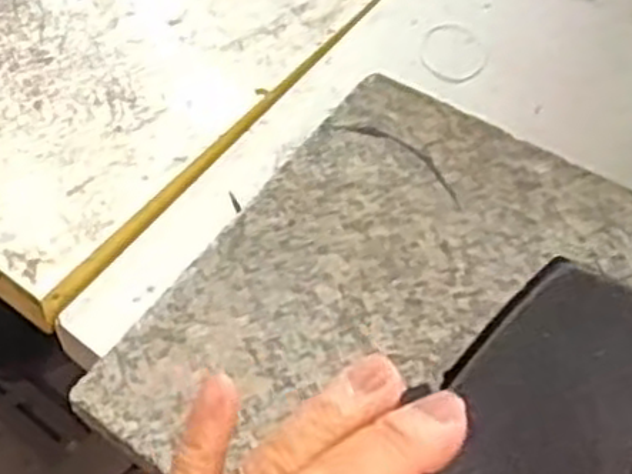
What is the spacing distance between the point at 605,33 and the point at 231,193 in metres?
0.308

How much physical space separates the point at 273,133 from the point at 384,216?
4.34 inches

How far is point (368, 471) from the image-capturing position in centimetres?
22.3

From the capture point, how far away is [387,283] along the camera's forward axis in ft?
1.795

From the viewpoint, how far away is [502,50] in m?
0.692

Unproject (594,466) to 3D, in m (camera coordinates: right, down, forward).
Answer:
(0.067, 0.055, 0.251)

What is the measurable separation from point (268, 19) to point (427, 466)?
51.9 centimetres

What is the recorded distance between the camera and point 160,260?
583mm

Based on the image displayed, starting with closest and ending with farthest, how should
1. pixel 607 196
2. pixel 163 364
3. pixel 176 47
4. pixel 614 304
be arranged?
pixel 614 304 < pixel 163 364 < pixel 607 196 < pixel 176 47

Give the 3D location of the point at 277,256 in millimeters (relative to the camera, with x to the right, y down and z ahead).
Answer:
(-24, 10, 557)

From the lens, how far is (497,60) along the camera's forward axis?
687mm

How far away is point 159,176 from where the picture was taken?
1.983 ft

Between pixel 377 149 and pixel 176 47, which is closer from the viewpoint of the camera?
pixel 377 149

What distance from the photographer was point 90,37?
2.243ft

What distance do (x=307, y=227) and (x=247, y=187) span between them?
0.211ft

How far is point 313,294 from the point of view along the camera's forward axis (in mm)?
541

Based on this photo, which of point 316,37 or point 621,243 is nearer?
point 621,243

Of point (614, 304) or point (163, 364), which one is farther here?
point (163, 364)

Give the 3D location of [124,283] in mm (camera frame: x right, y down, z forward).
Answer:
(-117, 28, 572)

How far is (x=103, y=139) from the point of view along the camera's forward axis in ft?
2.035

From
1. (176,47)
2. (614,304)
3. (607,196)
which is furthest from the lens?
(176,47)

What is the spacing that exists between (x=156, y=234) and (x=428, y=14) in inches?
10.68

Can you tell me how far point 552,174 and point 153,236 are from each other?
247 mm
